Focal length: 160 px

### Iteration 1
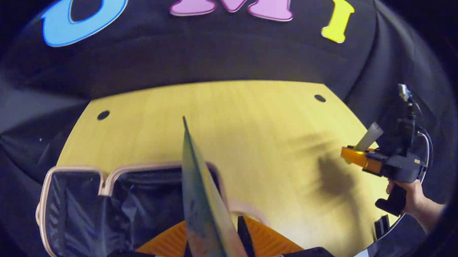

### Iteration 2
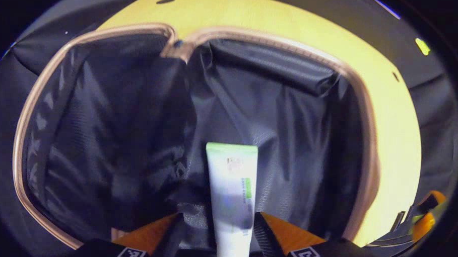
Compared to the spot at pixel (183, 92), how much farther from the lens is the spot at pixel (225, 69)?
43 mm
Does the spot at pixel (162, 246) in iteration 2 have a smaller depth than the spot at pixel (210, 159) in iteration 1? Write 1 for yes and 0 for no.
1
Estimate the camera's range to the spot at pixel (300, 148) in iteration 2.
203 mm
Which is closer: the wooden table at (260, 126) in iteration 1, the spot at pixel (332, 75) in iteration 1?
The wooden table at (260, 126) in iteration 1
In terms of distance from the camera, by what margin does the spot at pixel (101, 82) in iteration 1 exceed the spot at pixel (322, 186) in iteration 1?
128 mm
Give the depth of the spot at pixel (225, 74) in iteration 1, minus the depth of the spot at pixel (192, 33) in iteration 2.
406 mm
